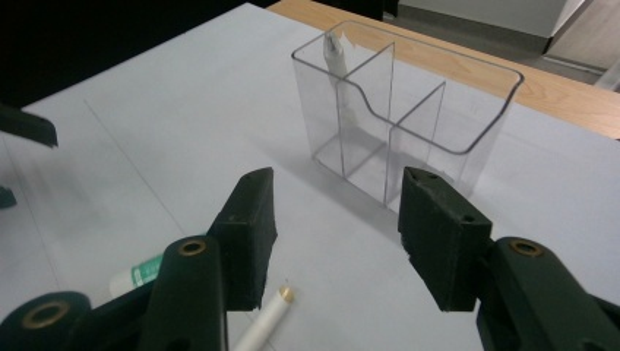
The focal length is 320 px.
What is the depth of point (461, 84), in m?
0.20
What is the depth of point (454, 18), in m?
1.55
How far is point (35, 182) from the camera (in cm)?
31.3
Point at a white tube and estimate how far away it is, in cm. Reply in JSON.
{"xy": [256, 334], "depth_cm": 18.6}
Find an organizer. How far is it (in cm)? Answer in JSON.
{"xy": [424, 101], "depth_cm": 19.7}
